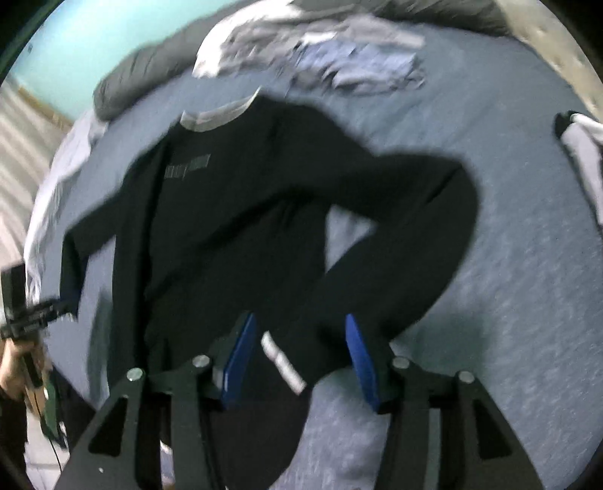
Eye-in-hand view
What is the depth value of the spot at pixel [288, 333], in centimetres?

21.0 centimetres

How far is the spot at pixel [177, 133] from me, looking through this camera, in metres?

0.361 metres

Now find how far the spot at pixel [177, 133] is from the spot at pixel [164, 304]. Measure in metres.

0.327 metres

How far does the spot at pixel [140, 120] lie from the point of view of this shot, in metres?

0.560 metres

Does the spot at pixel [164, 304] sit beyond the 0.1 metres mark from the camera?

yes

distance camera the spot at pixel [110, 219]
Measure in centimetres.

35.2 centimetres

